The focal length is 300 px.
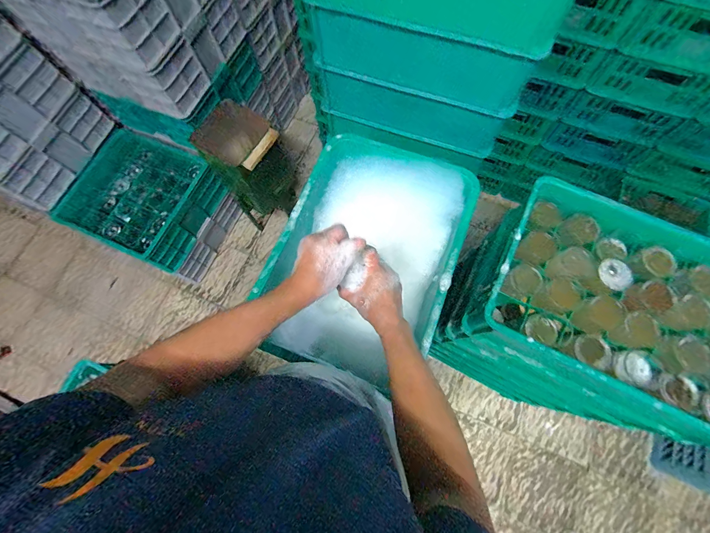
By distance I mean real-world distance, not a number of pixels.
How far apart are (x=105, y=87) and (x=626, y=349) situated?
1.81 metres

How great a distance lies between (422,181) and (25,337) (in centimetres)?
202.6

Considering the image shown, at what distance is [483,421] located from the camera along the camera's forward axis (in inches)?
53.33

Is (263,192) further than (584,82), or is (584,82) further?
(263,192)

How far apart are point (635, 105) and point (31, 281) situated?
2726mm

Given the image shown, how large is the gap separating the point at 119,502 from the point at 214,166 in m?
1.30

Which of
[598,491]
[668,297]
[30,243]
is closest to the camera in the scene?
[668,297]

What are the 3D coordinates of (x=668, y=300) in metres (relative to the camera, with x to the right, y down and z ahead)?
(0.574, 0.062, 0.555)

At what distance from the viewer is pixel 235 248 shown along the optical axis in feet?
5.25

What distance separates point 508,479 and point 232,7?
225.8 cm

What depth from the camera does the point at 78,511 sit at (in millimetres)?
270

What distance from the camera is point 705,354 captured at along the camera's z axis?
0.53 m

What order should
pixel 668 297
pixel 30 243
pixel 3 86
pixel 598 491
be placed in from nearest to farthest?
pixel 668 297 → pixel 3 86 → pixel 598 491 → pixel 30 243

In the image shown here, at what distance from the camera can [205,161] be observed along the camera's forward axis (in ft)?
4.29

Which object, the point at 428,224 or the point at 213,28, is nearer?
the point at 428,224

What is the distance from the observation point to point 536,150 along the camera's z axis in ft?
4.28

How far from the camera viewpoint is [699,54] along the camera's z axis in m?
0.86

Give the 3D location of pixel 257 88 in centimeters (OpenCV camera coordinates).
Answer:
(-48.7, -89.0, 151.5)

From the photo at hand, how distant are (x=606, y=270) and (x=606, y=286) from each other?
31mm

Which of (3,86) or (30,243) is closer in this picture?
(3,86)

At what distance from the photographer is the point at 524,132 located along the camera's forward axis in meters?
1.25

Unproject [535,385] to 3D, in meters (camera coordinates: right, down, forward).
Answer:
(0.494, 0.326, 0.831)

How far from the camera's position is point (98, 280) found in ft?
5.12
